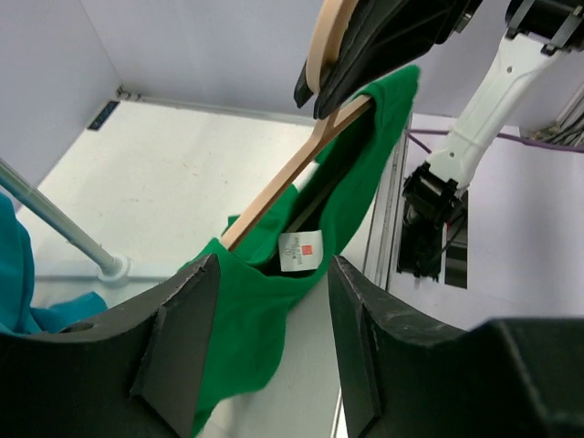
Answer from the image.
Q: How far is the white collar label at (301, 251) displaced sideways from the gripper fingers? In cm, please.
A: 1.8 centimetres to the right
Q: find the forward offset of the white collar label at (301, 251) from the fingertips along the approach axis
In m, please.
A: 0.078 metres
